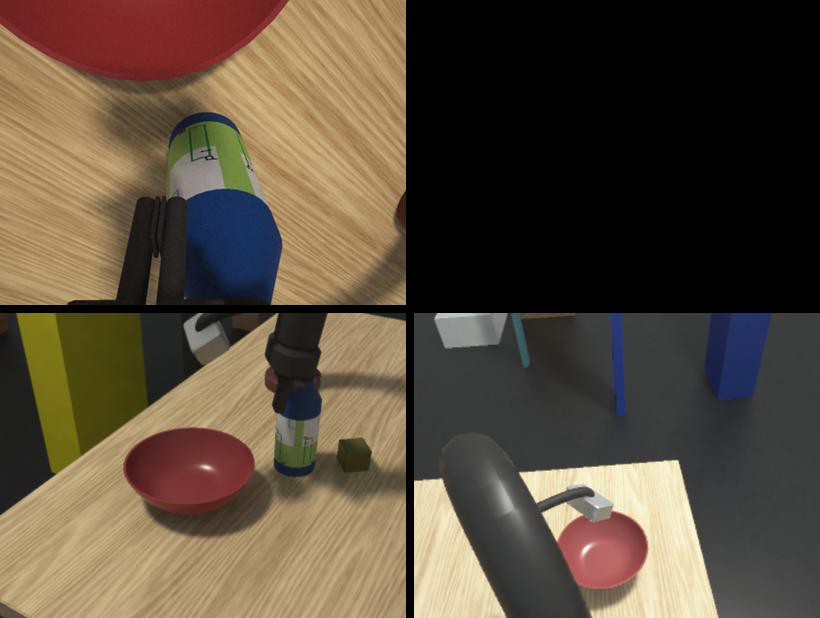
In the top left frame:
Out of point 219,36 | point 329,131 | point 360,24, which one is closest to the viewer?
point 219,36

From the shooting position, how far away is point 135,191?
23.0 cm

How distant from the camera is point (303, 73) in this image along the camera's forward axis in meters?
0.190

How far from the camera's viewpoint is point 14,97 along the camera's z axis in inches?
7.22

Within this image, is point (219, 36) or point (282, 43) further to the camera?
point (282, 43)

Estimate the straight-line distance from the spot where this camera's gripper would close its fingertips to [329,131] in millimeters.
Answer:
157

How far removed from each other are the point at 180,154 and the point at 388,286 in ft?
1.031

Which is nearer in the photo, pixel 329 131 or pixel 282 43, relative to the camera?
pixel 282 43

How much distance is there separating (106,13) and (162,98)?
6.0 centimetres

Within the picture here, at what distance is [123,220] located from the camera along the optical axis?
0.803ft

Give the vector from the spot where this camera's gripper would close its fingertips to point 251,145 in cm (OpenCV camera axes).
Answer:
(5.1, -2.5, 10.9)

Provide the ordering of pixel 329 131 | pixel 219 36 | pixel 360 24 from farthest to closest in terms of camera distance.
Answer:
pixel 329 131, pixel 360 24, pixel 219 36

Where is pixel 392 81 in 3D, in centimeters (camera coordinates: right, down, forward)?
(12.9, -4.9, 19.8)

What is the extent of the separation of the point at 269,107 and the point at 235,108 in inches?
0.96

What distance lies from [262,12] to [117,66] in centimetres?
7.1

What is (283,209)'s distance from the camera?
0.831 ft

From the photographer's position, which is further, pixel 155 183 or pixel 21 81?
pixel 155 183

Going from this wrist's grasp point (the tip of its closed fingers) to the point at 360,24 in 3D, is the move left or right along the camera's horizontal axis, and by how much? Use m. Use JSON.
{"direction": "right", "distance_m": 0.110}

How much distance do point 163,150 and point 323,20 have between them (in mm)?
133

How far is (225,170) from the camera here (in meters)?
0.141

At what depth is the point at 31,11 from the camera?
0.129 m

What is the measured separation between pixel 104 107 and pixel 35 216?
0.382 ft

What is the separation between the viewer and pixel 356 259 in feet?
0.978

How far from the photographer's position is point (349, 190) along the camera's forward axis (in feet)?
0.812

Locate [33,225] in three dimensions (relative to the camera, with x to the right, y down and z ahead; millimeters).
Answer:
(-139, 60, 240)

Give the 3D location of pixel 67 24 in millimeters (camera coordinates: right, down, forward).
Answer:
(-64, -61, 138)
